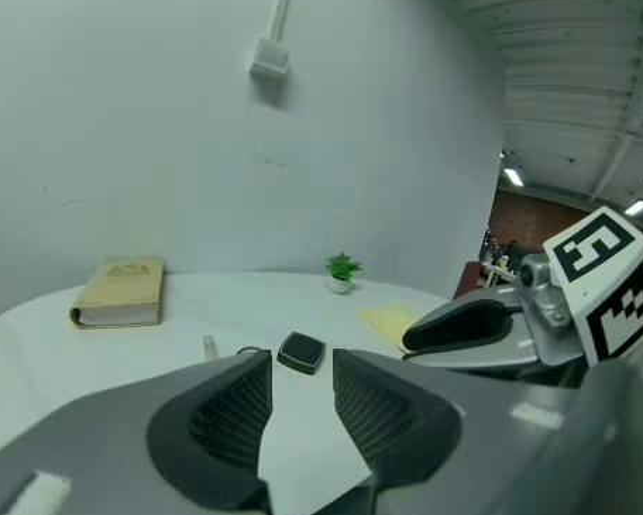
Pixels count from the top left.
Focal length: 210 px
Of the surface at <223, 184> and the surface at <306, 278>, the one with the larger depth is the surface at <306, 278>.
The surface at <175, 336> lies at roughly 30.2 cm from the camera.
The distance of the surface at <223, 184> from the surface at <467, 213> is about 148.7 cm.
Along the camera's viewing axis, the surface at <233, 368> is 8.6 cm out.
The surface at <467, 213> sits 129.1 cm from the camera.
Of the surface at <423, 72> and the surface at <113, 185>, the camera is farther from the surface at <423, 72>.
Going straight from the surface at <306, 278> to the surface at <233, 368> covers 55.5 cm.
